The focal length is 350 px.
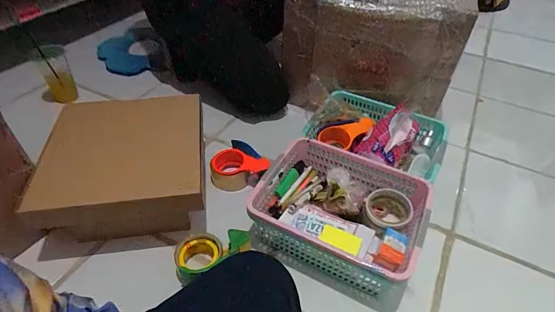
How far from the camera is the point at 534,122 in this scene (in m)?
1.12

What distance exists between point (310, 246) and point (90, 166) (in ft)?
1.49

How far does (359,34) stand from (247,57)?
1.712ft

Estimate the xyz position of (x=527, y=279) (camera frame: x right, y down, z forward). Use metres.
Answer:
(0.501, 0.249, 0.693)

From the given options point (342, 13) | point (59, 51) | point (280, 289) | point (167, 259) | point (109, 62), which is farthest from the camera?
point (109, 62)

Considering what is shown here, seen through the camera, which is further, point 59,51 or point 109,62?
point 109,62

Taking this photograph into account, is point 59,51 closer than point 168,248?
No

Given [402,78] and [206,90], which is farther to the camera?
[206,90]

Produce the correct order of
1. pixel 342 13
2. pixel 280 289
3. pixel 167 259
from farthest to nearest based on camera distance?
pixel 342 13 > pixel 167 259 > pixel 280 289

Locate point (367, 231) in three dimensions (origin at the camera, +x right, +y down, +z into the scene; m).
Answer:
(0.180, 0.150, 0.689)

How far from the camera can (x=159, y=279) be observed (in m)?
0.60

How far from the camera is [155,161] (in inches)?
25.94

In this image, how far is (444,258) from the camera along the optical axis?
701mm

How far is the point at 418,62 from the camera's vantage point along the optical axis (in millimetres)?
859

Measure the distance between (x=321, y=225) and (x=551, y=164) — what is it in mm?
912

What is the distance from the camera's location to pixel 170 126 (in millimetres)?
666

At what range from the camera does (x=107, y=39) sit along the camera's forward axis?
4.306 feet

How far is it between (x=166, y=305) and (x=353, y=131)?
56.1 cm

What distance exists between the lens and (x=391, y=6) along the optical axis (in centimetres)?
80.7

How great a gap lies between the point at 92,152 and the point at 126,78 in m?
0.62

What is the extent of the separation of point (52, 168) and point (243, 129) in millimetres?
524

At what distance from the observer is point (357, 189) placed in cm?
75.5

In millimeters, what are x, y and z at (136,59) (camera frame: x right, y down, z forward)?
(-541, -373, 1329)
